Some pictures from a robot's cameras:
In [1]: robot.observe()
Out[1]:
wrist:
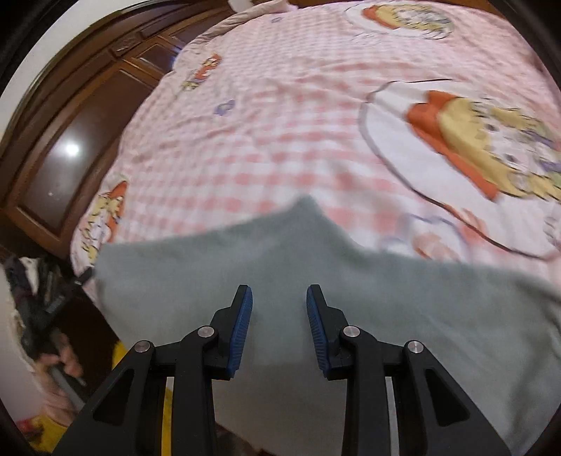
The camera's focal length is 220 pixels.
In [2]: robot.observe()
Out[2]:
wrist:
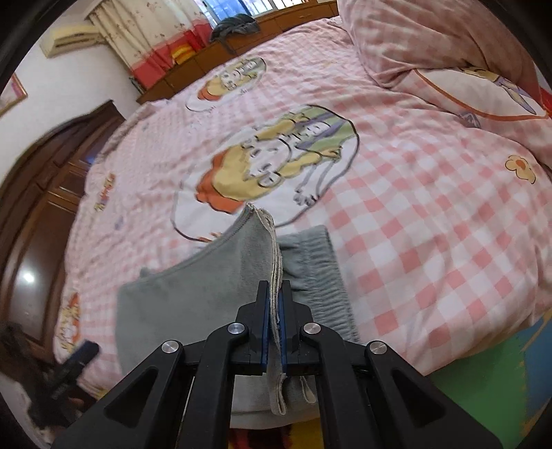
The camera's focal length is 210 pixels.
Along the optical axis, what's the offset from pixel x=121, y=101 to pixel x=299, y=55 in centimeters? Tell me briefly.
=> About -88.4 cm.
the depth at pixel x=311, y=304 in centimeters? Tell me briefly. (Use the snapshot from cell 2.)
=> The camera is 13.9 cm from pixel x=311, y=304.
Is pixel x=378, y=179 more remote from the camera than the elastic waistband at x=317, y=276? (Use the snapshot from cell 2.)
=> Yes
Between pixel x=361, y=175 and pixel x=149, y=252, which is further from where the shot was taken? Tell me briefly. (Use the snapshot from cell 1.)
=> Pixel x=149, y=252 is the more distant one.
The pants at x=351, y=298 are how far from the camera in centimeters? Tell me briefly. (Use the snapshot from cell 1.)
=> 13.6 cm from the camera.
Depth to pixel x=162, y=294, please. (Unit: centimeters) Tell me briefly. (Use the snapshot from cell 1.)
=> Roughly 19.9 cm.
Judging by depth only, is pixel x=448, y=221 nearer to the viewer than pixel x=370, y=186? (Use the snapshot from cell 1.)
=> Yes
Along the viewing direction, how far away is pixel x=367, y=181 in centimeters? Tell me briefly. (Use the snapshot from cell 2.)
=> Maybe 20.5 cm.
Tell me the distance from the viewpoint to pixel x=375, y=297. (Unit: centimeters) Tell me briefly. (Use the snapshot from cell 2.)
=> It's about 14.2 cm away.
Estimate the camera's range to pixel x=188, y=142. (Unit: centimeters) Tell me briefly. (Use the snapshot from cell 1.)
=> 35.4 cm from the camera.
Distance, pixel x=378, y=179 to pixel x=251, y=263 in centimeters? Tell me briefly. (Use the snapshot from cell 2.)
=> About 15.3 cm, straight-line.
